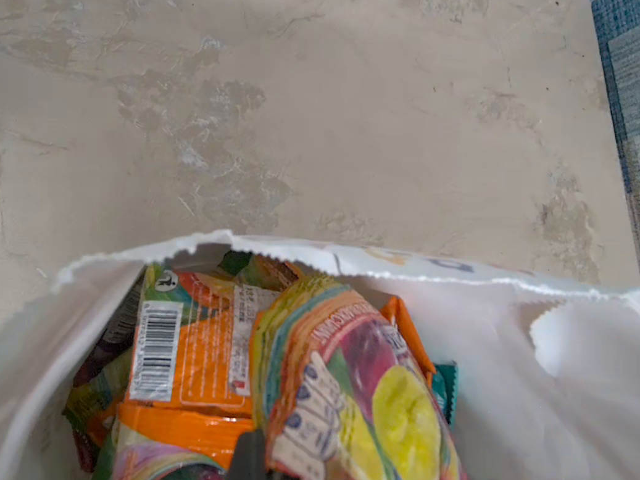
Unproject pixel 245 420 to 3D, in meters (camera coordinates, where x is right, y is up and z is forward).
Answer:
(-0.025, -0.054, 0.134)

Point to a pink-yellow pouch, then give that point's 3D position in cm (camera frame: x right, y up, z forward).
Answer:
(384,438), at (1.4, -4.4, 10.3)

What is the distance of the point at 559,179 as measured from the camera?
0.523 metres

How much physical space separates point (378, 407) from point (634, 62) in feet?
2.248

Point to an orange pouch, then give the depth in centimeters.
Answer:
(199, 355), 14.8 centimeters

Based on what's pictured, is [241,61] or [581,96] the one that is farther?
[581,96]

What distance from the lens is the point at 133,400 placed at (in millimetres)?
137

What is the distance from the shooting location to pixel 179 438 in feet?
0.437

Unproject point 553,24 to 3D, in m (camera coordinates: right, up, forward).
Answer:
(0.290, 0.256, 0.558)

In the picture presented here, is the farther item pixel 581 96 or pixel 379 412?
pixel 581 96

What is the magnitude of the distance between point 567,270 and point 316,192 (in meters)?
0.312

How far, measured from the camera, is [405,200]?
422 mm

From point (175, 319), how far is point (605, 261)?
1.777 ft

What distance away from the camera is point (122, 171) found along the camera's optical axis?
12.05 inches

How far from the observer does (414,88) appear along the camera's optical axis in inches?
17.57

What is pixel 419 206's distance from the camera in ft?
1.405

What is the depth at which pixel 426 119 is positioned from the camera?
1.467 feet

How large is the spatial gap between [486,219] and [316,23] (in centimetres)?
25.8

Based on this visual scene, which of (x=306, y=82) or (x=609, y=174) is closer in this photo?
(x=306, y=82)
